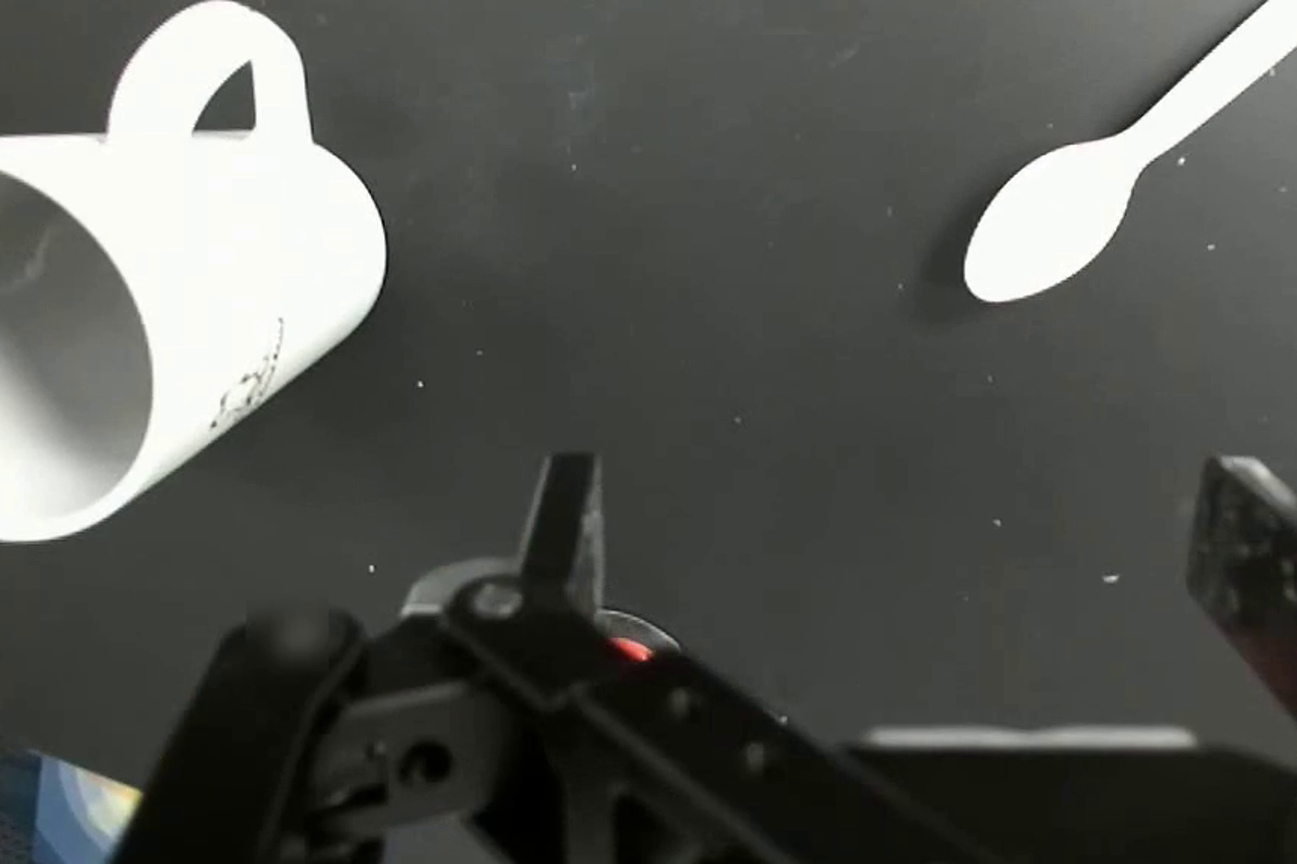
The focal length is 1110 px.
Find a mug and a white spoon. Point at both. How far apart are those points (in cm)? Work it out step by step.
Mug: at (70, 290), depth ≈ 29.8 cm
White spoon: at (1056, 211), depth ≈ 30.8 cm
Gap in the image plane ≈ 27.0 cm
Depth gap = 30.8 − 29.8 = 1.0 cm
Straight-line distance = √(gap in the image plane² + depth gap²) = √(27.0² + 1.0²) = 27.0 cm
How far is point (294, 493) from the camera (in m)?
0.37
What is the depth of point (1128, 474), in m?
0.33
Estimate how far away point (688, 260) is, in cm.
33.0
